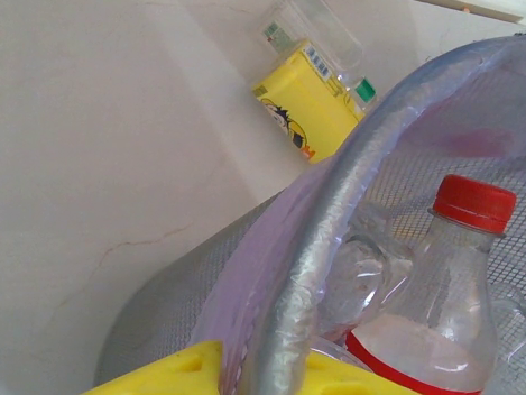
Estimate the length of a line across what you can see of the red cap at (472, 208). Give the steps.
Real size ≈ 1.9 cm
Edge pixels: (467, 225), (482, 181)
Apparent size = sqrt((482 - 467)^2 + (225 - 181)^2) = 46 px
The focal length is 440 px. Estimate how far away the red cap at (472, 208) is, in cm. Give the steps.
Distance = focal length * real size / apparent size = 440 * 1.9 / 46 = 18.2 cm
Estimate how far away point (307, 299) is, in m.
0.07
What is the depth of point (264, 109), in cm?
42.9
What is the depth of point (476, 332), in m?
0.19
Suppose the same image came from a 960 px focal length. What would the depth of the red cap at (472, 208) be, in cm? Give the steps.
Distance = focal length * real size / apparent size = 960 * 1.9 / 46 = 39.7 cm
